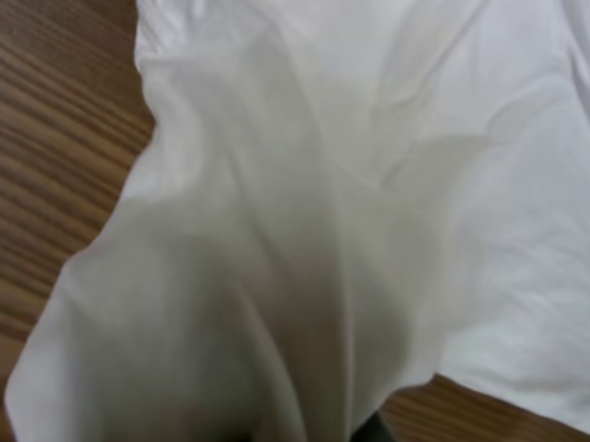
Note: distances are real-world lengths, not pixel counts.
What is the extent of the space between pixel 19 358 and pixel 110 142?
0.10 metres

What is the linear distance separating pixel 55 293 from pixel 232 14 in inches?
6.31

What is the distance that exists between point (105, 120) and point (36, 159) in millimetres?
33

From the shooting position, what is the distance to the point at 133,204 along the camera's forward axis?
205 mm

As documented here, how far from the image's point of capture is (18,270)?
186mm

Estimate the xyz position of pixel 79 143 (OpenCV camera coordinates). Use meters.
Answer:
(-0.096, -0.035, 0.191)

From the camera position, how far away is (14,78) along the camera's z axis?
178 millimetres

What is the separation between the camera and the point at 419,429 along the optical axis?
0.986ft

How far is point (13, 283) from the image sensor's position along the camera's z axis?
185 millimetres

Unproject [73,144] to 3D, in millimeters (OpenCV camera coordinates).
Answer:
(-98, -34, 190)

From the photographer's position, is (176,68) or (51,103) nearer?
(51,103)

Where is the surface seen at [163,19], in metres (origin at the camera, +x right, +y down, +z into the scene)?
(-0.062, -0.096, 0.201)

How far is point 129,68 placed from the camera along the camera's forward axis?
0.644ft

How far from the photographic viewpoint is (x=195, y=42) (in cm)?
21.1

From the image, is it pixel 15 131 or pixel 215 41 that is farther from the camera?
pixel 215 41

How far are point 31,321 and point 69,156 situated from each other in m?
0.07

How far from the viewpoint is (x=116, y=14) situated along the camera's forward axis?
192 mm

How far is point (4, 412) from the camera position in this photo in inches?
7.45

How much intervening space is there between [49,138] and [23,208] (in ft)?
0.10

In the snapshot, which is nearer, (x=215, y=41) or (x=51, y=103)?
(x=51, y=103)

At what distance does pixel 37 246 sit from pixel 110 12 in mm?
109
